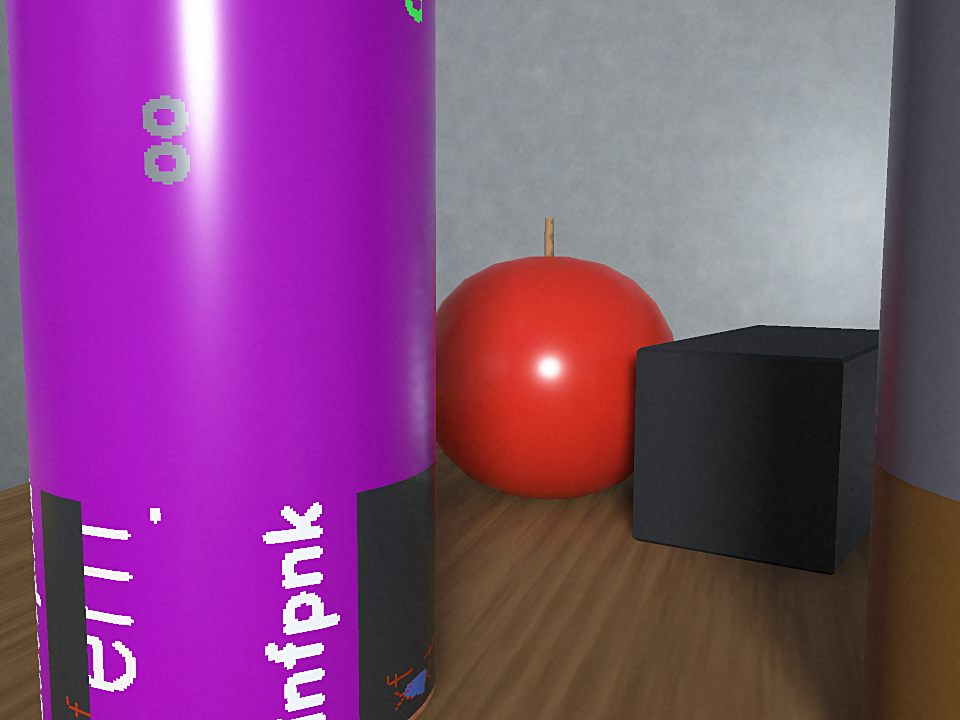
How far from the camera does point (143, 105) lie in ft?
0.314

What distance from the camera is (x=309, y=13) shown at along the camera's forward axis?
0.099 meters

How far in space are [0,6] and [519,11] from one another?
7.296 feet

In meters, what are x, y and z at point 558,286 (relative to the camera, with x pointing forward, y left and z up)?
(0.224, -0.019, 0.018)

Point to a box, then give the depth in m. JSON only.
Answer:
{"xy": [757, 444], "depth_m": 0.192}

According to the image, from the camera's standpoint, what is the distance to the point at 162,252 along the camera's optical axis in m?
0.097

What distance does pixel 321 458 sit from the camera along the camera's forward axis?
0.104 metres

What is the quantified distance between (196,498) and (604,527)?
0.137 m

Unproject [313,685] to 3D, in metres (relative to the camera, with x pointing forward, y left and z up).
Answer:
(0.106, 0.019, -0.038)

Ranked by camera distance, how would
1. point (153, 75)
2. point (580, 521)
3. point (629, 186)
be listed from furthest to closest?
point (629, 186)
point (580, 521)
point (153, 75)

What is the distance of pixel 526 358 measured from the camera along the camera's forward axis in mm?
216

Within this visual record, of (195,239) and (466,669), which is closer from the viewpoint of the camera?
(195,239)

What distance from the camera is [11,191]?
3841 millimetres

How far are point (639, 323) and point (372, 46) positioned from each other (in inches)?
5.28

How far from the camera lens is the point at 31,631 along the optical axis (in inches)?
6.21

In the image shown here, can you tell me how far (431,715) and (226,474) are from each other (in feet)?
0.169

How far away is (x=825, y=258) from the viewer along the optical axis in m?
2.864

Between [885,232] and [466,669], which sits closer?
[885,232]
